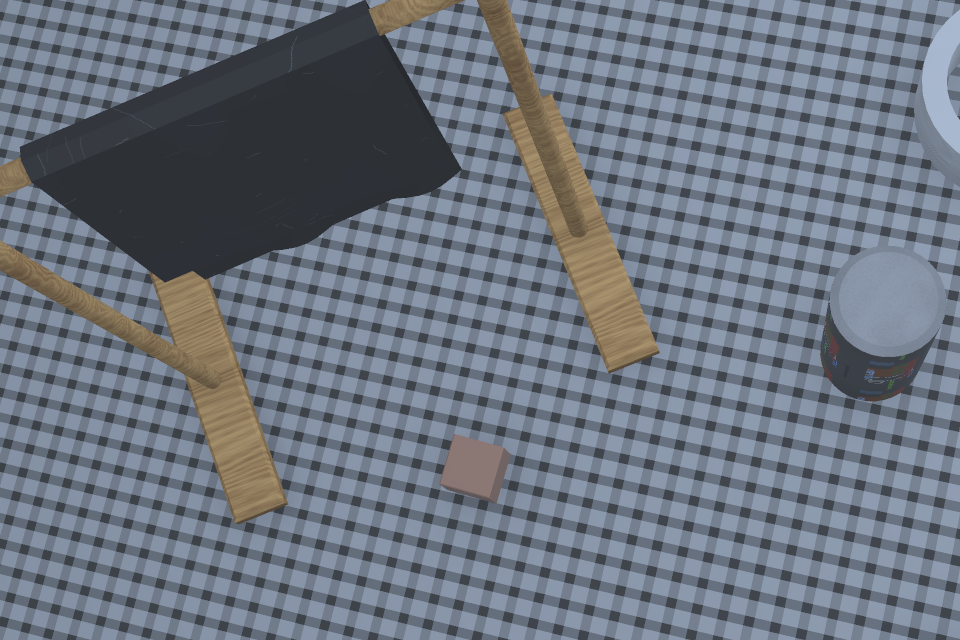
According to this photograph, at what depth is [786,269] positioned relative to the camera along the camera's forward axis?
3.129 feet

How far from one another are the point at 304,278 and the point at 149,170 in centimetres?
33.9

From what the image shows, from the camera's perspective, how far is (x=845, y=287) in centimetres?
81.2

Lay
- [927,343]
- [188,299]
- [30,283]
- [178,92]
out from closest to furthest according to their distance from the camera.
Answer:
[178,92]
[30,283]
[927,343]
[188,299]

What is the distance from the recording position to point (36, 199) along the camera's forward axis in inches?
40.60

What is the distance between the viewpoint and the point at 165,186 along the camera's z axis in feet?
2.224

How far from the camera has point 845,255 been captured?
3.118 ft

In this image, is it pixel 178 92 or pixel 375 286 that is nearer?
pixel 178 92

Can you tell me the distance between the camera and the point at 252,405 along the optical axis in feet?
3.211

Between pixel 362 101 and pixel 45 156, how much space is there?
12.1 centimetres

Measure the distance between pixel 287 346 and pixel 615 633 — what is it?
0.799 feet

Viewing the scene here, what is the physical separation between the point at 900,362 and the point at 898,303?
0.032 meters

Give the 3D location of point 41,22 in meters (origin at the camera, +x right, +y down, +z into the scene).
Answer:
(-0.265, -0.180, 1.055)

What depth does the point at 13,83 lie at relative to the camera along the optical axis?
3.443 ft

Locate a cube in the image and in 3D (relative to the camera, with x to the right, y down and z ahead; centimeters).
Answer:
[475, 468], at (-0.2, 7.9, 92.9)

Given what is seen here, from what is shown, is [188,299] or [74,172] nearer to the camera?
[74,172]

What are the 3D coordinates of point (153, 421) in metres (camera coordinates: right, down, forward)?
(-0.185, 0.058, 0.991)

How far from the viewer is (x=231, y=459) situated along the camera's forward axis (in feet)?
3.173
